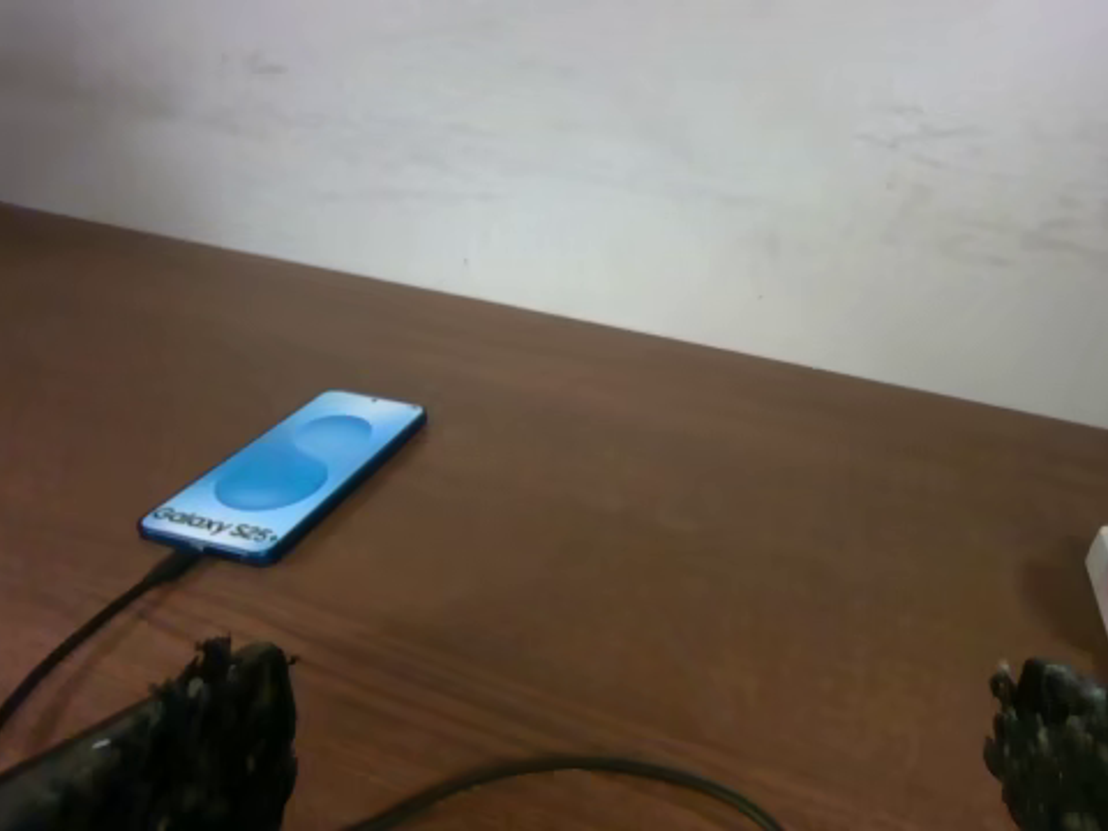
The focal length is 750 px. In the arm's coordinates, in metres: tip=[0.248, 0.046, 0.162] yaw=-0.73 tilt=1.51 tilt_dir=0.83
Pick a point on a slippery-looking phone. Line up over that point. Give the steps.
Slippery-looking phone: at (241, 515)
Where the gripper would land: below the image
Error right in the image ≈ -0.195 m
Error up in the image ≈ 0.236 m
Image right, in the arm's axes = (cos(yaw), sin(yaw)) = (cos(-0.73), sin(-0.73)) = (0.745, -0.667)
Image up, in the arm's axes = (-sin(yaw), cos(yaw)) = (0.667, 0.745)
Move = error right * image right + error up * image up = -0.195 * (0.745, -0.667) + 0.236 * (0.667, 0.745) = (0.012, 0.306) m
New position = tip + move = (0.248, 0.046) + (0.012, 0.306) = (0.260, 0.352) m
Length of the move = sqrt(0.012^2 + 0.306^2) = 0.306 m
Lined up before the move (within 0.02 m)? 0.306 >= 0.02, so no
